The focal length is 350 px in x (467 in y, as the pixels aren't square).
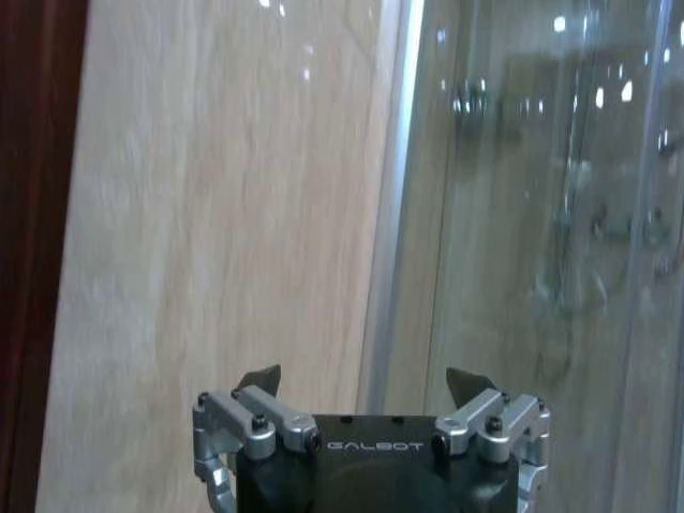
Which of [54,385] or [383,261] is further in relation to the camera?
[383,261]

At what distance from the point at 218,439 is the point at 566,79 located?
594 mm

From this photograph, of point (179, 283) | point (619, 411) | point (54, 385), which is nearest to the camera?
point (54, 385)

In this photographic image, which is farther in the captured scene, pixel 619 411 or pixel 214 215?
pixel 619 411

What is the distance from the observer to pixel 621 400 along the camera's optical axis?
45.1 centimetres

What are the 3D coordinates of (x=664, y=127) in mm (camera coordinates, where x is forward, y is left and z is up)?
(458, -429, 129)

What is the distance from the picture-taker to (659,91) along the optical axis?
18.30 inches

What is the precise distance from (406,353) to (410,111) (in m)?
0.300

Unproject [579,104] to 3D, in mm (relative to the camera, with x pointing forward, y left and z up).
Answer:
(507, -349, 168)

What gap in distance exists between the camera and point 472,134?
1.834ft

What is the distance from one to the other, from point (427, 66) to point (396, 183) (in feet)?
0.523

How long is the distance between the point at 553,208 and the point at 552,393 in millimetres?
201

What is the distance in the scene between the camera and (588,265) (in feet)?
1.586

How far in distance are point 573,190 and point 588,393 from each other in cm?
21.6

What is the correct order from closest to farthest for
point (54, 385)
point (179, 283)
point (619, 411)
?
point (54, 385) → point (179, 283) → point (619, 411)

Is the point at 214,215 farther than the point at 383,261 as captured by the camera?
No

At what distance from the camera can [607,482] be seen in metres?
0.449

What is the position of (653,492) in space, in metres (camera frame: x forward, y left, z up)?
(0.438, -0.400, -0.227)

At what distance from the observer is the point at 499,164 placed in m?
0.540

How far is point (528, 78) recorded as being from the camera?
0.536 meters

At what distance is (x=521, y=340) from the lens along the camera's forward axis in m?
0.509

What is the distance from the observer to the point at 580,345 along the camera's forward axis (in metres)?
0.477

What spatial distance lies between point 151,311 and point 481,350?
0.461 m
